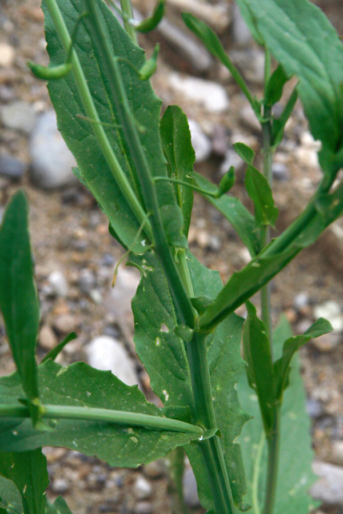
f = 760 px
(1) From this photo, how wide is the green leaf at (176,367)?
Solution: 3.1 cm.
(2) Measure the straight-line distance from the green leaf at (176,367) to the small pebble at (50,155).
Solution: 25.9 cm.
(3) real length of the small pebble at (50,155)?
Solution: 4.7 cm.
